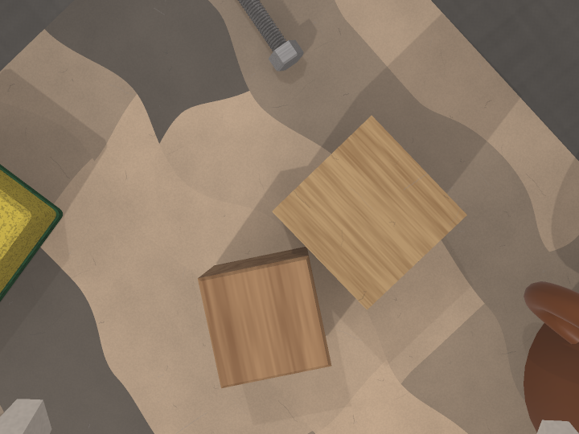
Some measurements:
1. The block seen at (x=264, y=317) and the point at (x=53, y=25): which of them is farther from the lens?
The point at (x=53, y=25) is farther.
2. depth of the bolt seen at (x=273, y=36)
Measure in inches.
Somewhere near 9.1 inches.
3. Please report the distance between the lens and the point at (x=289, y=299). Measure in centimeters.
20.2 centimeters.
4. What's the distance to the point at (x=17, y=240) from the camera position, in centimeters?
Roughly 21.7 centimeters from the viewpoint.
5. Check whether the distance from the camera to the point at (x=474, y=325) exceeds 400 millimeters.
No
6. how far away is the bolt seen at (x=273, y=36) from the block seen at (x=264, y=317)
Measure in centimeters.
Somewhere around 11.9 centimeters.
